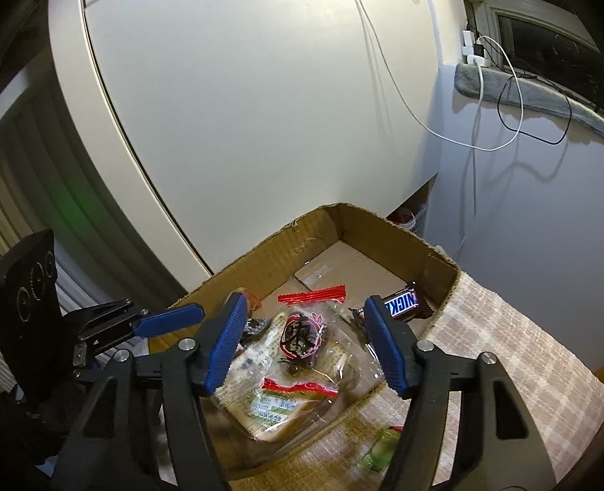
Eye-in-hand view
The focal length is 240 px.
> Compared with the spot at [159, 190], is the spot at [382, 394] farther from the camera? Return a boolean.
false
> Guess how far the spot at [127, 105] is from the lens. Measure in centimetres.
15
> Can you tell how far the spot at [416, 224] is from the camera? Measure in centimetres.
70
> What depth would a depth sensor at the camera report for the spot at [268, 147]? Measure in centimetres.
27
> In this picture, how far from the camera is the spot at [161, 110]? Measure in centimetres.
17
